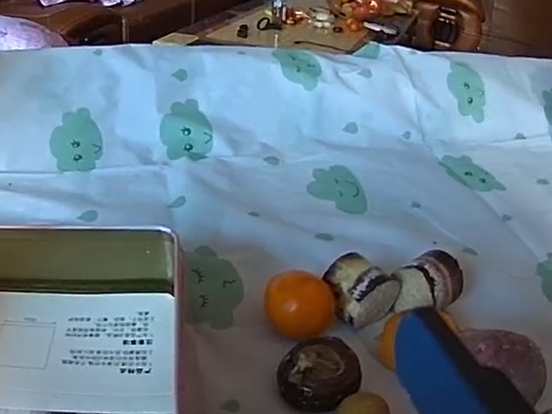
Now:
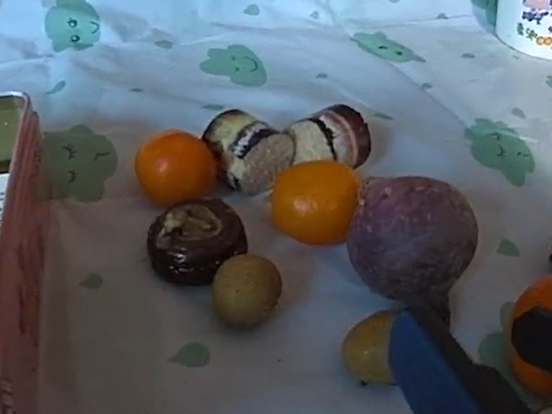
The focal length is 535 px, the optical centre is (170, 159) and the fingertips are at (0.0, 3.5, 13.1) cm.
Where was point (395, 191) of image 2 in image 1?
[487, 347]
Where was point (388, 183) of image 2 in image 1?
[481, 338]
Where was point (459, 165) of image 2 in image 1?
[532, 303]
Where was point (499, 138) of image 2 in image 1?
out of view
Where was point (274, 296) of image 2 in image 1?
out of view
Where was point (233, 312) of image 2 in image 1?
out of view
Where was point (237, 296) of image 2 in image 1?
out of view
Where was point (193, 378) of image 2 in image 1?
out of view
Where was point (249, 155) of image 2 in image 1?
[365, 299]
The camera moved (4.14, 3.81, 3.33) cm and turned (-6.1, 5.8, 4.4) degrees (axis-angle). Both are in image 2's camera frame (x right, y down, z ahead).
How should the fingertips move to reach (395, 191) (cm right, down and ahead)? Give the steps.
Match in image 1: (487, 347)
Lens distortion: too large to triangulate
Depth ≈ 17.4 cm
Right of the camera ≈ 7.8 cm
Down from the camera ≈ 1.1 cm
From the fingertips = (right, down, depth) - fingertips = (7.8, 1.1, 17.4) - (0.0, 3.5, 13.1) = (7.8, -2.4, 4.3) cm
If I closed now, would that point be between the fingertips? no
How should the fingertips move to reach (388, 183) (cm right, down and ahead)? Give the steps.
Match in image 1: (481, 338)
Lens distortion: too large to triangulate
Depth ≈ 18.0 cm
Right of the camera ≈ 7.8 cm
Down from the camera ≈ 0.9 cm
From the fingertips = (right, down, depth) - fingertips = (7.8, 0.9, 18.0) - (0.0, 3.5, 13.1) = (7.8, -2.6, 4.9) cm
If I closed now, would that point be between the fingertips? no
